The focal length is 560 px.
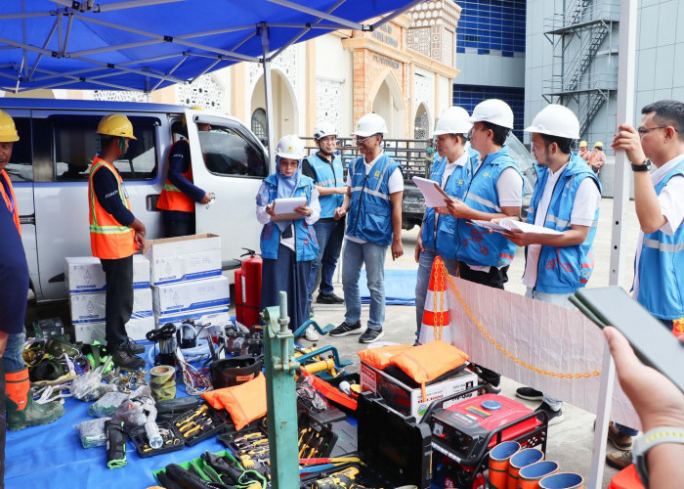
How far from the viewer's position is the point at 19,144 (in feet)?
17.3

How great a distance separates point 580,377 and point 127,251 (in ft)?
11.7

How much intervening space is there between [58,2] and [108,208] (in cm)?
154

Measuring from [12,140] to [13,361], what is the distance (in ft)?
4.57

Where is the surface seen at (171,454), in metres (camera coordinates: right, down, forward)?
(-1.01, 1.24, 3.35)

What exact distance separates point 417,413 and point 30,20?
5.42 m

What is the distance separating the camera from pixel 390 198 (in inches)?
202

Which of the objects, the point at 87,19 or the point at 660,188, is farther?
the point at 87,19

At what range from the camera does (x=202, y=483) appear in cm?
277

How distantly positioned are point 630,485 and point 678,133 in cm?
181

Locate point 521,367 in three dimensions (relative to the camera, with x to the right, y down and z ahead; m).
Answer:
(1.15, 0.79, 3.61)

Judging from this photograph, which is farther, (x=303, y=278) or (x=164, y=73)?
(x=164, y=73)

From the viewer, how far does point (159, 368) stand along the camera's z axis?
4.09 meters

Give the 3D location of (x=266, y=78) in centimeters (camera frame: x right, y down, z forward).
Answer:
(-81, -176, 601)

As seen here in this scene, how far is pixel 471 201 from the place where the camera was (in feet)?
13.3

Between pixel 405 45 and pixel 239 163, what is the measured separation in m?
18.6

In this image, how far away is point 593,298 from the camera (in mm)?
1286

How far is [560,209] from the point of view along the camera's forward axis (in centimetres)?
338

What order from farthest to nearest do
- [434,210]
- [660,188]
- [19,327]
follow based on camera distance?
1. [434,210]
2. [660,188]
3. [19,327]

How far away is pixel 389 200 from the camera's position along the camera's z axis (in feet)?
16.9

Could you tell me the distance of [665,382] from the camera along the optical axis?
102 cm

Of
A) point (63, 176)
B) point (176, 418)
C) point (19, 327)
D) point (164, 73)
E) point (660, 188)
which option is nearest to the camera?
point (19, 327)

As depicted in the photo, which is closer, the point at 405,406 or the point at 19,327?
the point at 19,327
